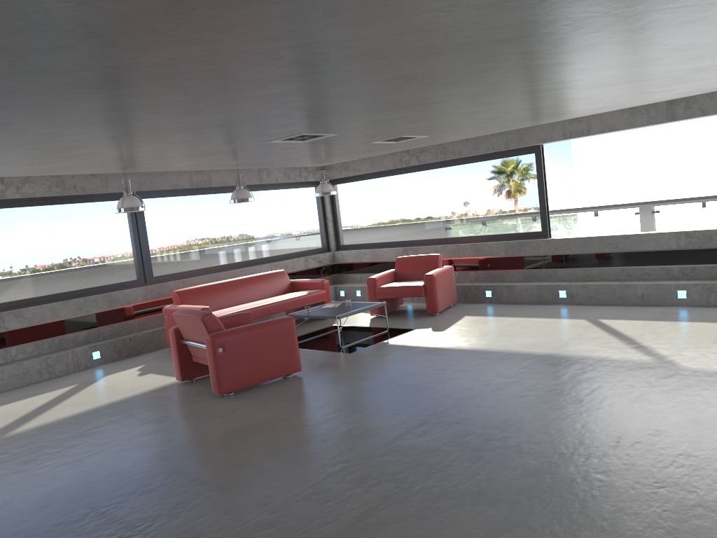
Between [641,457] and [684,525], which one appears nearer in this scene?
[684,525]

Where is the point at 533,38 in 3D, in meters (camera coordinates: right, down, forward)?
(1.03, -1.35, 3.65)

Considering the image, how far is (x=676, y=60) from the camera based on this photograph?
16.1 feet

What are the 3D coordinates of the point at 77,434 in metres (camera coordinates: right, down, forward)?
(-2.61, 1.54, 5.77)

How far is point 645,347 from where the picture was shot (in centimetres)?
648

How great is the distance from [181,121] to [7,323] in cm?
498

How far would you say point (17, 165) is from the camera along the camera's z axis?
258 inches

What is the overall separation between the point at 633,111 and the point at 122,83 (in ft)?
24.4

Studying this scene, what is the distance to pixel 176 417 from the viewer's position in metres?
5.94

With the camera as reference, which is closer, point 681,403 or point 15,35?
point 15,35

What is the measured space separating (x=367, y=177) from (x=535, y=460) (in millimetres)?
8784

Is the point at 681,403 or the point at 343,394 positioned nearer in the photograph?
the point at 681,403

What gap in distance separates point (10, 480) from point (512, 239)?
795cm

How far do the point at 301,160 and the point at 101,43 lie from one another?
23.1ft

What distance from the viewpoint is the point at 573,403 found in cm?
508

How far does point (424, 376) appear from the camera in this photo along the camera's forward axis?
6362mm

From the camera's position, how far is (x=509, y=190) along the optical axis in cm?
1036

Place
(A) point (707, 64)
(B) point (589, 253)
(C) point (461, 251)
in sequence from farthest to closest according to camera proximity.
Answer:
1. (C) point (461, 251)
2. (B) point (589, 253)
3. (A) point (707, 64)

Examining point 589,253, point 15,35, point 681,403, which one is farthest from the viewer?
point 589,253

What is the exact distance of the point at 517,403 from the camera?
522 centimetres

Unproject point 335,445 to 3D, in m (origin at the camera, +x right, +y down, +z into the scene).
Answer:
(-0.18, 1.35, 4.75)

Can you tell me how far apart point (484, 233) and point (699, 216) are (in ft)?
11.9

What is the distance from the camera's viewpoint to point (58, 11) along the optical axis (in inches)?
93.0
